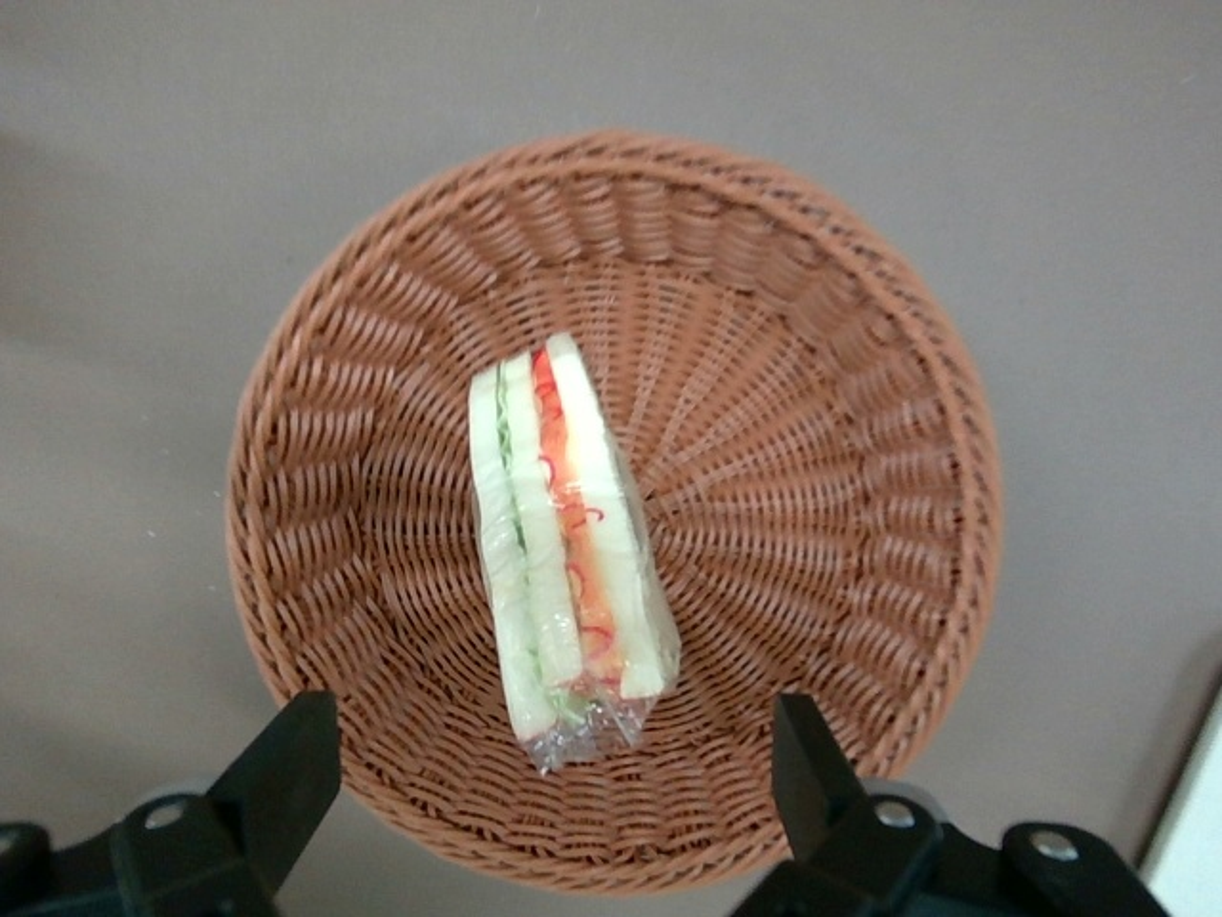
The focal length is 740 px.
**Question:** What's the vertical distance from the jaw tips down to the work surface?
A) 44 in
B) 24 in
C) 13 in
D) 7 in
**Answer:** D

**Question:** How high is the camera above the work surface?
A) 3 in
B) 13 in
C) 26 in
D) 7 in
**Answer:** B

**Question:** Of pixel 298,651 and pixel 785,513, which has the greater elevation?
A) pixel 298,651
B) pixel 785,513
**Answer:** A

